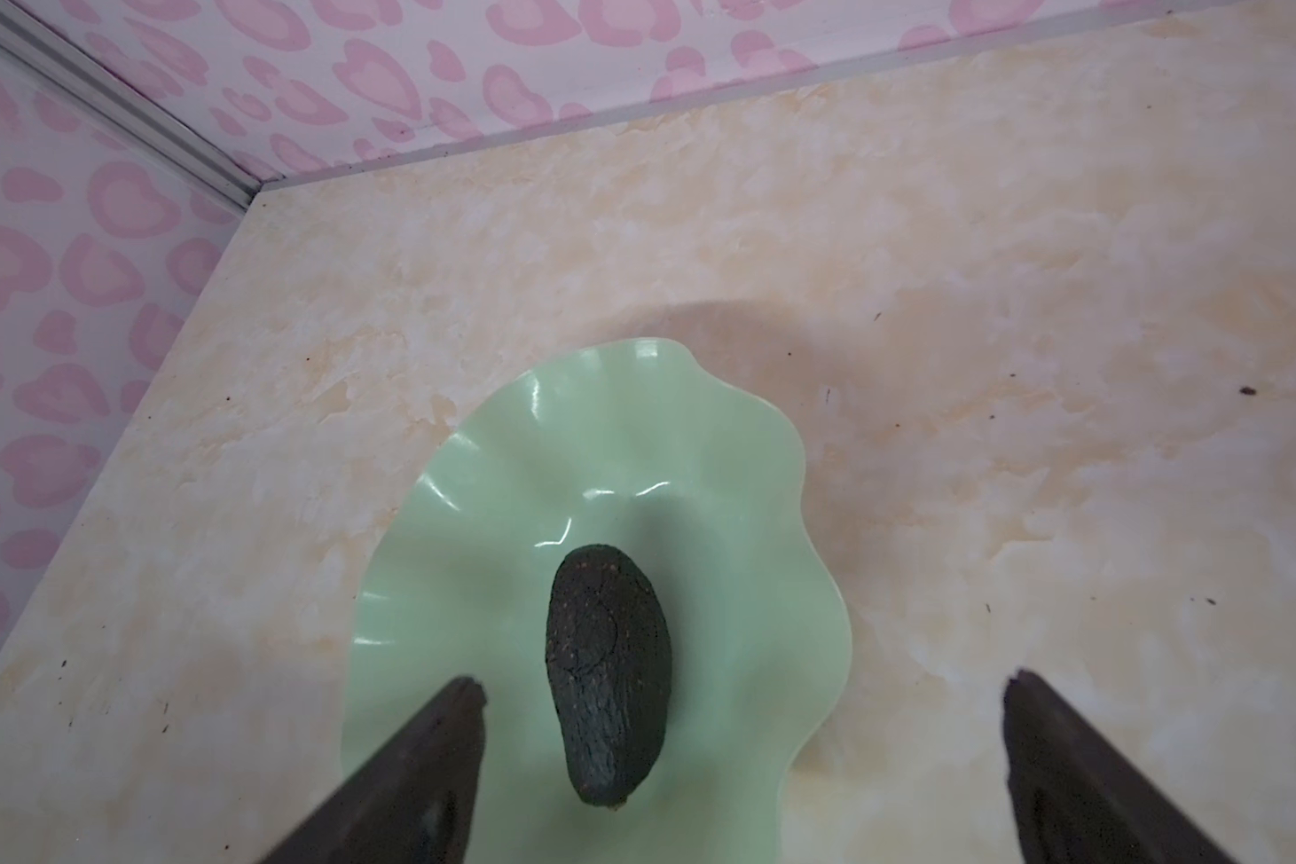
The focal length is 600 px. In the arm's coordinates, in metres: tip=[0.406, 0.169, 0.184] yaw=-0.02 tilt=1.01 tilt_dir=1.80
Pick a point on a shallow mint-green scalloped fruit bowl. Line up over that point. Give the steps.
Shallow mint-green scalloped fruit bowl: at (591, 426)
Spot straight below the gripper: (893, 707)
Error right in the image ≈ -0.128 m
Error up in the image ≈ 0.117 m
Image right, in the arm's axes = (cos(yaw), sin(yaw)) = (cos(-0.02), sin(-0.02)) = (1.000, -0.020)
Image up, in the arm's axes = (-sin(yaw), cos(yaw)) = (0.020, 1.000)
Move = error right × image right + error up × image up = -0.128 × (1.000, -0.020) + 0.117 × (0.020, 1.000) = (-0.126, 0.120) m
Target = tip + move = (0.406, 0.169) + (-0.126, 0.120) = (0.280, 0.289) m
Length of the move = √((-0.126)² + 0.120²) = 0.174 m
Lined up before moving (within 0.02 m)? 0.174 ≥ 0.02, so no
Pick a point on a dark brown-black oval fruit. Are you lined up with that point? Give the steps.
Dark brown-black oval fruit: at (609, 665)
Spot straight below the gripper: (893, 707)
Error right in the image ≈ -0.100 m
Error up in the image ≈ 0.014 m
Image right, in the arm's axes = (cos(yaw), sin(yaw)) = (cos(-0.02), sin(-0.02)) = (1.000, -0.020)
Image up, in the arm's axes = (-sin(yaw), cos(yaw)) = (0.020, 1.000)
Move = error right × image right + error up × image up = -0.100 × (1.000, -0.020) + 0.014 × (0.020, 1.000) = (-0.100, 0.016) m
Target = tip + move = (0.406, 0.169) + (-0.100, 0.016) = (0.306, 0.185) m
Length of the move = √((-0.100)² + 0.016²) = 0.101 m
Lined up (within 0.02 m)? 0.101 ≥ 0.02, so no
